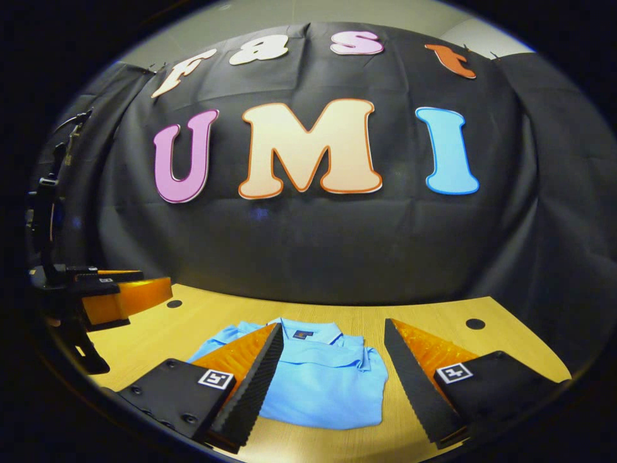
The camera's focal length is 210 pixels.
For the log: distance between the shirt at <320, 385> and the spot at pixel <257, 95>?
768 millimeters
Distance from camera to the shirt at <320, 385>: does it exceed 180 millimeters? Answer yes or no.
yes
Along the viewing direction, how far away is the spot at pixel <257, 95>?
455 millimeters
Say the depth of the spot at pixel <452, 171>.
430 millimeters
